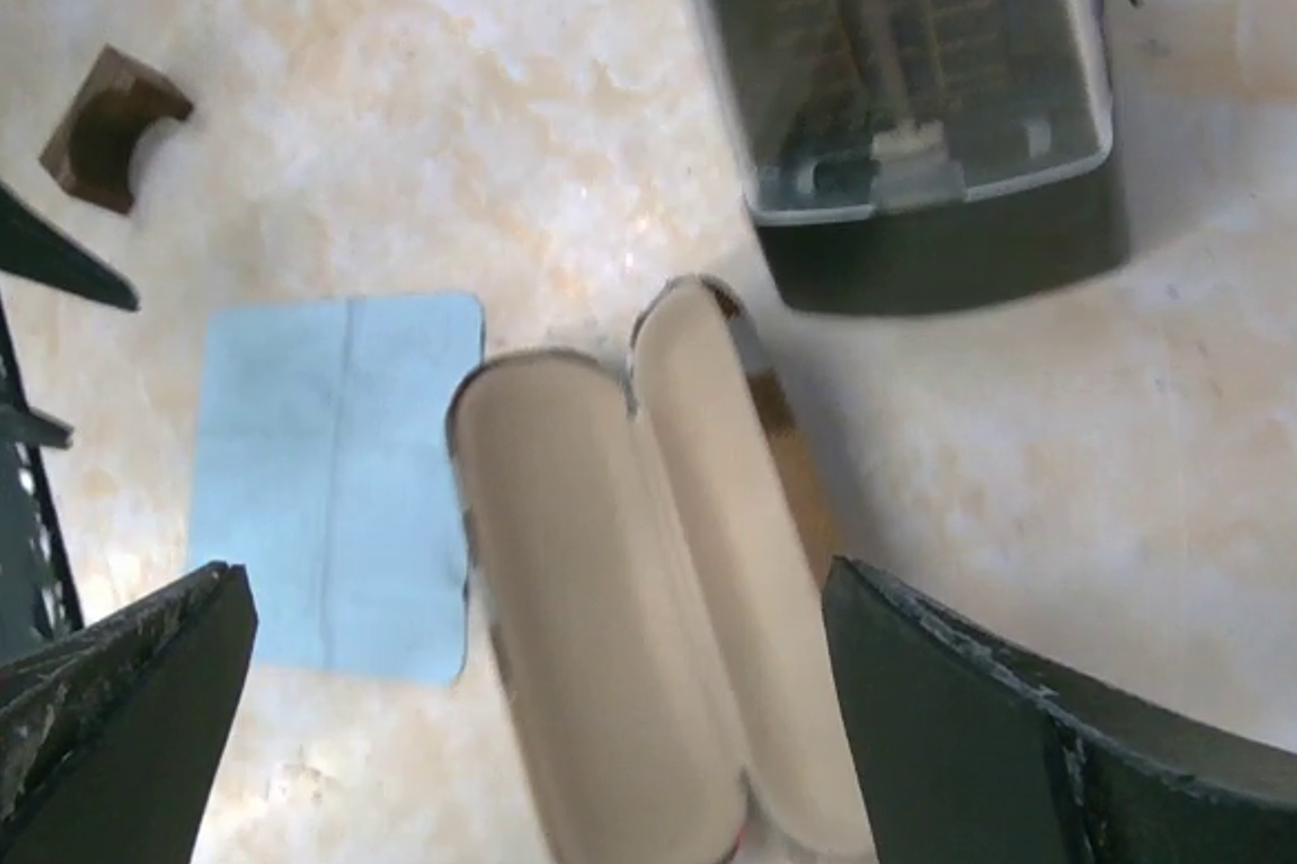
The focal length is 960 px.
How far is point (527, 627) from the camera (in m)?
0.273
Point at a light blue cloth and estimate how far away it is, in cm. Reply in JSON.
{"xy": [323, 507], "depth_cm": 36.1}
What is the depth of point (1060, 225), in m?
0.221
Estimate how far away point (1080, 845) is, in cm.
7.8
